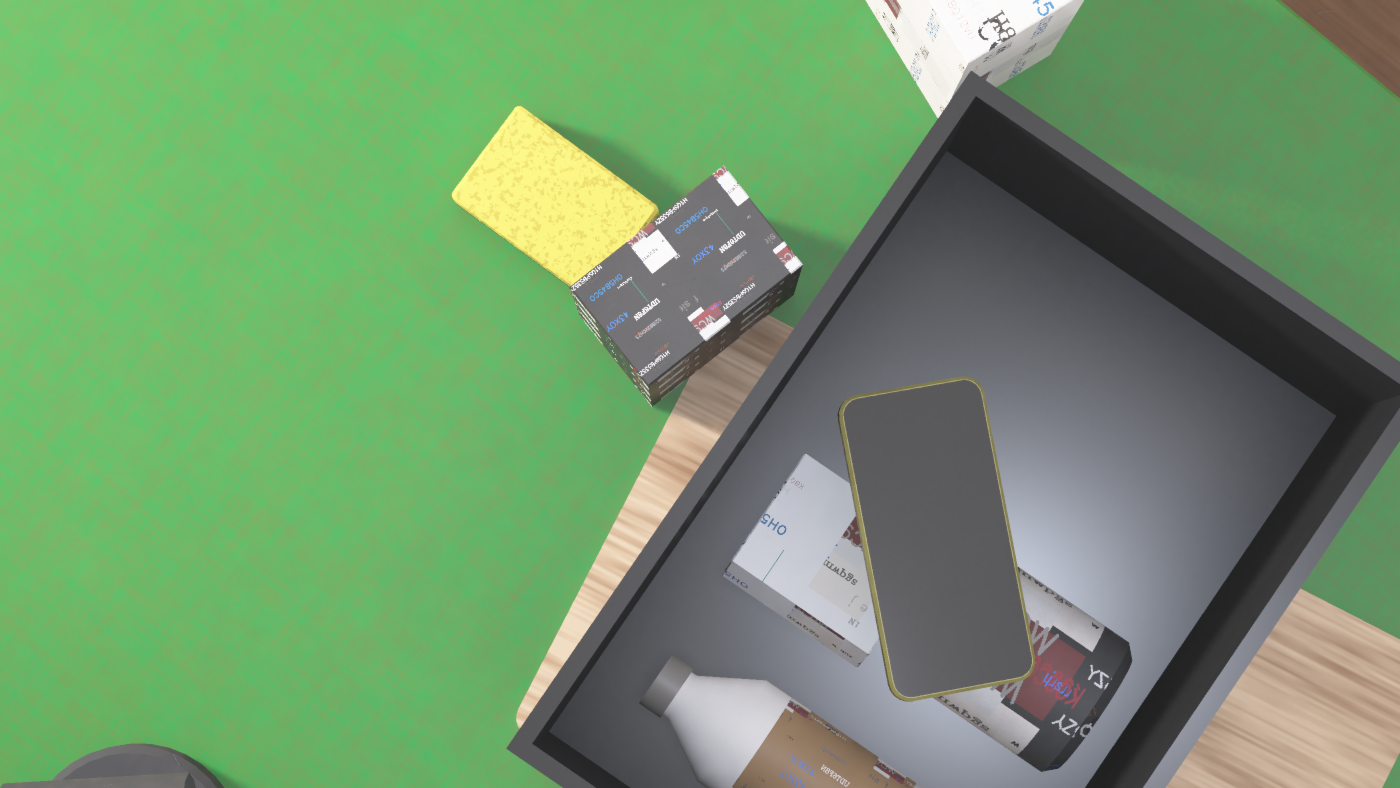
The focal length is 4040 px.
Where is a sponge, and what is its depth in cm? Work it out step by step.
Pixel: (551, 198)
Edge pixels: (521, 250), (589, 157)
Size in pixels = sqrt((589 - 521)^2 + (250 - 157)^2) = 115 px
True size: about 5.9 cm
Distance from the camera = focal length * true size / size in pixels = 4040 * 5.9 / 115 = 207.3 cm
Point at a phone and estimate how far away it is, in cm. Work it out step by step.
Pixel: (936, 538)
Edge pixels: (907, 386), (965, 690)
Size in pixels = sqrt((965 - 907)^2 + (690 - 386)^2) = 309 px
True size: about 15.2 cm
Distance from the camera = focal length * true size / size in pixels = 4040 * 15.2 / 309 = 198.7 cm
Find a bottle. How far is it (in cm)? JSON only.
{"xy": [759, 736], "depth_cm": 201.3}
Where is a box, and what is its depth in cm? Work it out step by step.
Pixel: (687, 286)
Edge pixels: (607, 349), (768, 222)
Size in pixels = sqrt((768 - 607)^2 + (349 - 222)^2) = 205 px
True size: about 9.7 cm
Distance from the camera = focal length * true size / size in pixels = 4040 * 9.7 / 205 = 191.2 cm
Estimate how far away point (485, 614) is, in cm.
208.1
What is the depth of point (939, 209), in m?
2.09
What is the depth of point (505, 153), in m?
2.06
